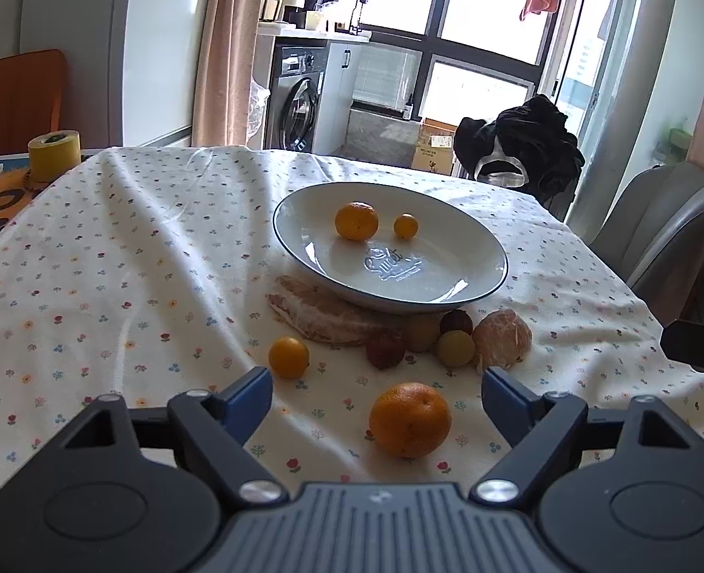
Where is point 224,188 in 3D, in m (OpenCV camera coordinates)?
(-0.151, -0.114, 0.450)

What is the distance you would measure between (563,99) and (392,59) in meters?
1.331

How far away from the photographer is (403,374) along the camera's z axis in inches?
10.40

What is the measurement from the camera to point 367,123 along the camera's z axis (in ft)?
9.299

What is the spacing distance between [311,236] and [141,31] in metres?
0.881

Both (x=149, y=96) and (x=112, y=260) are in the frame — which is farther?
(x=149, y=96)

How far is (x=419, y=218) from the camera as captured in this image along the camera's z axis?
41.9cm

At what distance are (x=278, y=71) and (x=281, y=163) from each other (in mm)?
1291

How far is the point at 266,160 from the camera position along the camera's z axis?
0.518m

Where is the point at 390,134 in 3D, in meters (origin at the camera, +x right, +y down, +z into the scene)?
(0.278, -1.119, 2.839)

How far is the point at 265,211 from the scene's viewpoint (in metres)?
0.406

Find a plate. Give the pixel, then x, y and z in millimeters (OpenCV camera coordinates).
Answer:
(471, 241), at (117, -45, 384)

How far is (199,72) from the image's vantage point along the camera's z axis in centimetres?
107.6

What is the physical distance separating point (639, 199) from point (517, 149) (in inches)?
17.80

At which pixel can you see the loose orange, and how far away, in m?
(409, 420), 0.196 m

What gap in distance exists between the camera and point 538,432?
76mm

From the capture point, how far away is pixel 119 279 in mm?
286

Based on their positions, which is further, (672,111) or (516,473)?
(672,111)

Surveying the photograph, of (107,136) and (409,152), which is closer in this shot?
(107,136)
